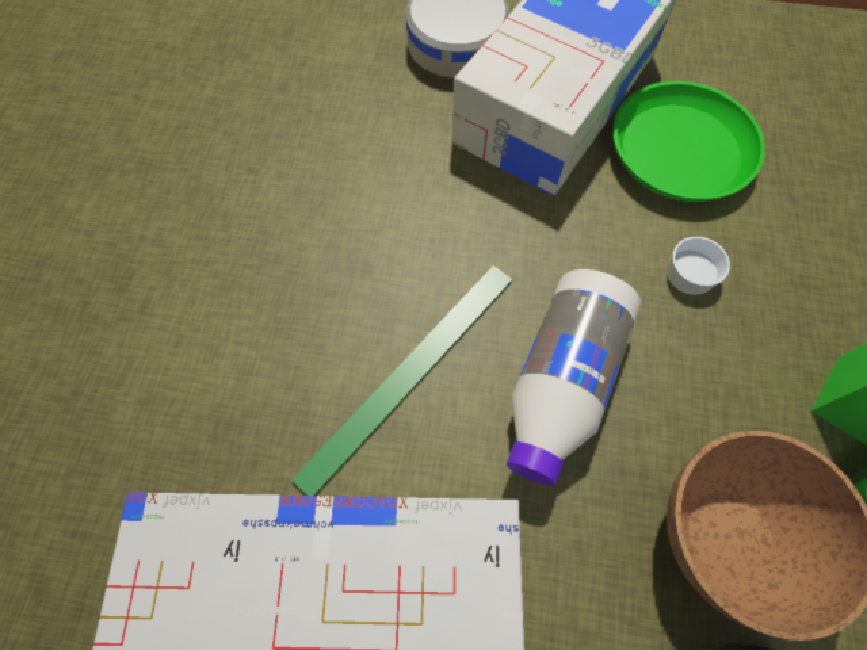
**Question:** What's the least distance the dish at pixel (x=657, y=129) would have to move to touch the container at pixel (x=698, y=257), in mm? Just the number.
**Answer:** 33

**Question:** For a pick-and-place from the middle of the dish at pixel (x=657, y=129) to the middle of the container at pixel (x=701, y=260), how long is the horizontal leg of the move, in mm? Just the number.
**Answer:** 108

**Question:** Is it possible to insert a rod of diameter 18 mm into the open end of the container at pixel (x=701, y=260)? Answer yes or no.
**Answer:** yes

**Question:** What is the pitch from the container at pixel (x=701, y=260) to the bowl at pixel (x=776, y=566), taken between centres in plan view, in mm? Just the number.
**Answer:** 177

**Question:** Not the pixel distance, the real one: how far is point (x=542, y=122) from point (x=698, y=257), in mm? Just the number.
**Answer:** 148

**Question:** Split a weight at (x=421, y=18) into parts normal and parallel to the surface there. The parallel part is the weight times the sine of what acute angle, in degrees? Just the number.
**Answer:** 1

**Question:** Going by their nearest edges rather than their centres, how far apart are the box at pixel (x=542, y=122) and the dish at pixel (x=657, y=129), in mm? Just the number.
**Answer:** 5

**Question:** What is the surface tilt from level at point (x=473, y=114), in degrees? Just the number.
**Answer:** 90

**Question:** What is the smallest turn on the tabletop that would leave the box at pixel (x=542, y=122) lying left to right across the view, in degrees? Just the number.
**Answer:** 56

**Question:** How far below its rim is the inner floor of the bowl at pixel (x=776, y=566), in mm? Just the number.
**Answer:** 50

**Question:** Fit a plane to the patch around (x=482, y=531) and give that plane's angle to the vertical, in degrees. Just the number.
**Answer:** 90

